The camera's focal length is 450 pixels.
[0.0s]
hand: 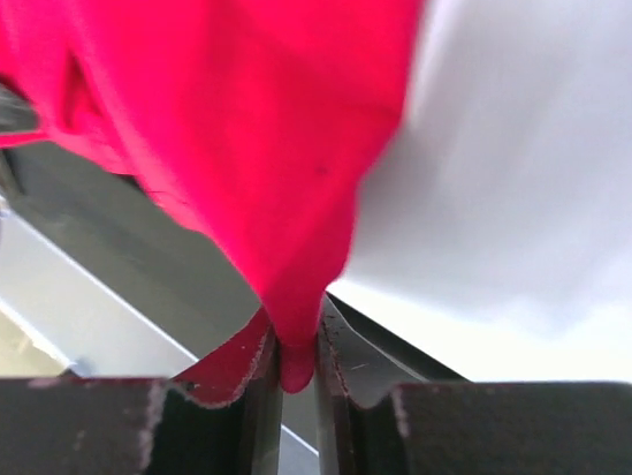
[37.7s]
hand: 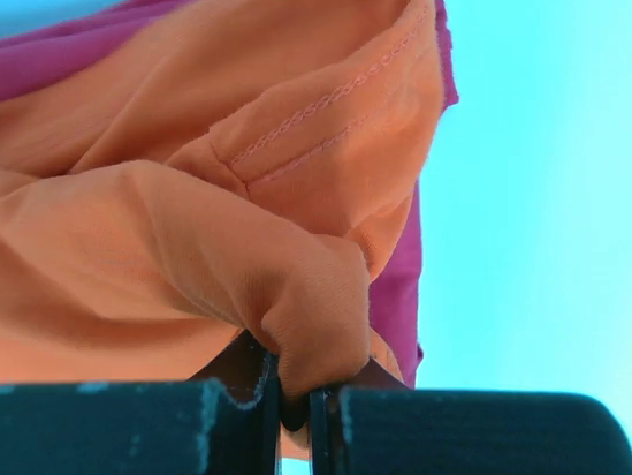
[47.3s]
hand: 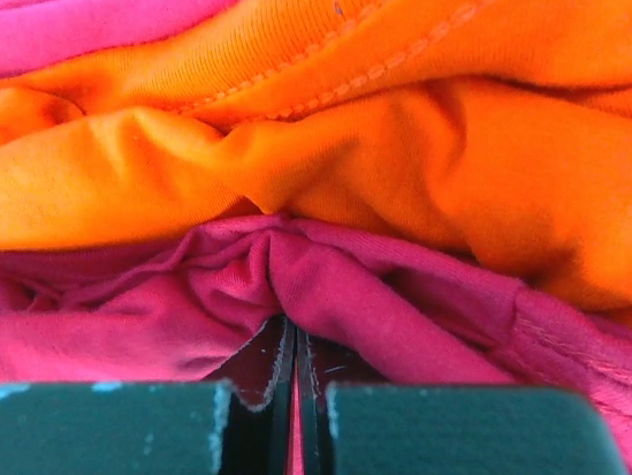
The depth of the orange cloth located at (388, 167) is 0.10 meters.
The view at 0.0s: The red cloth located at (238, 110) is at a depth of 0.12 meters.
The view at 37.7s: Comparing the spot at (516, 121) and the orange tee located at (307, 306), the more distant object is the spot at (516, 121).
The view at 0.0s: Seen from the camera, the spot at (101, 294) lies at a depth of 0.33 meters.
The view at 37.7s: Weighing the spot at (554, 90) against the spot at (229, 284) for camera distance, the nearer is the spot at (229, 284).
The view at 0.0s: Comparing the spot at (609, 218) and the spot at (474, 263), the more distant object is the spot at (474, 263).
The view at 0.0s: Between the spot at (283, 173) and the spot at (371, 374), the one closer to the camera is the spot at (371, 374).
